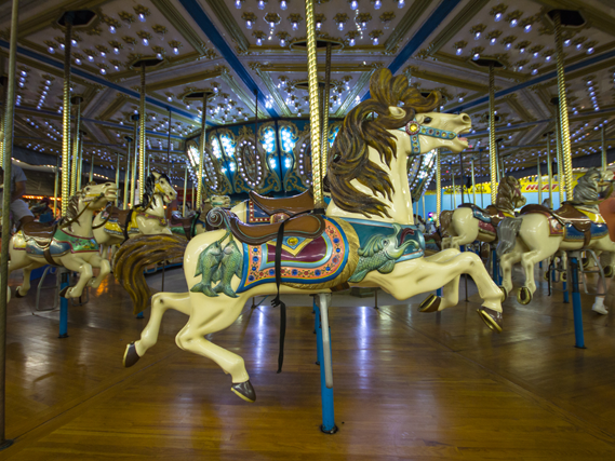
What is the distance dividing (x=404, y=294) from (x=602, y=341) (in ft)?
8.95

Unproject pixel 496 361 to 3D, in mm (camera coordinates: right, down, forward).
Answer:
(1495, 1038, 2627)

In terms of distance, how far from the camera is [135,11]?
4.46m

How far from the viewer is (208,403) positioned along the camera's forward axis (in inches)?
75.9

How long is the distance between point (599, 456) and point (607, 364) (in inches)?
58.2

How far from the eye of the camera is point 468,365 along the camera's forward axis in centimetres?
253

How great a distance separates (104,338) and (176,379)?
1.38 metres

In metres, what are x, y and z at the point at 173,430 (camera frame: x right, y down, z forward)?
(-0.69, 1.03, 1.64)

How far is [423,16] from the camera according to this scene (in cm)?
476

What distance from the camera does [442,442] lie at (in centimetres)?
156

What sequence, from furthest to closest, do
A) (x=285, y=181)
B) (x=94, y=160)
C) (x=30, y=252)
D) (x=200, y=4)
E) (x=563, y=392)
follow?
1. (x=94, y=160)
2. (x=285, y=181)
3. (x=200, y=4)
4. (x=30, y=252)
5. (x=563, y=392)

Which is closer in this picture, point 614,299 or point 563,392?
point 563,392

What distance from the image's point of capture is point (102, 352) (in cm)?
274

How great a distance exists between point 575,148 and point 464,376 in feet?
43.2

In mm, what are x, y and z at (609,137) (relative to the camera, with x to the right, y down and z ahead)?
(9051, -2798, 10091)

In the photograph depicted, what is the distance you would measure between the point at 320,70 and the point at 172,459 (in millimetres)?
6397

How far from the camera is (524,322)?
381 centimetres

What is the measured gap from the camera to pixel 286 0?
438 centimetres

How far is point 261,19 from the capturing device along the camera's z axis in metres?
4.82

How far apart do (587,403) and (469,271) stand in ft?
3.76

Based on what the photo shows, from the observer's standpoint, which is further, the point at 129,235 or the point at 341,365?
the point at 129,235

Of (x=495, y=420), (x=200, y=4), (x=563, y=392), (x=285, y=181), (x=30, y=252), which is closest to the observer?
(x=495, y=420)

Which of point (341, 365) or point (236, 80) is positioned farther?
point (236, 80)
